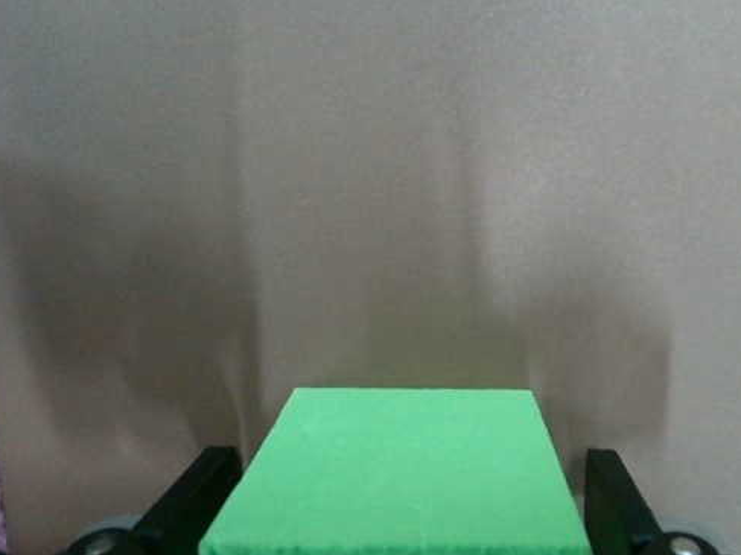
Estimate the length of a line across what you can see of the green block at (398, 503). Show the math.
Physical size ≈ 6.0 cm
Edges: (225, 503), (572, 503)
Size in the image = 572 − 225 = 347 px
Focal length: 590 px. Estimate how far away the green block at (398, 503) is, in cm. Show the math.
Depth = focal length × physical size / size in the image = 590 × 6.0 / 347 = 10.2 cm
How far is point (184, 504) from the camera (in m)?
0.12
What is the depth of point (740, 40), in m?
0.13
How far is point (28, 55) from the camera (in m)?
0.13
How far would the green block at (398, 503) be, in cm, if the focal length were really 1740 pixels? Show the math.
Depth = focal length × physical size / size in the image = 1740 × 6.0 / 347 = 30.1 cm
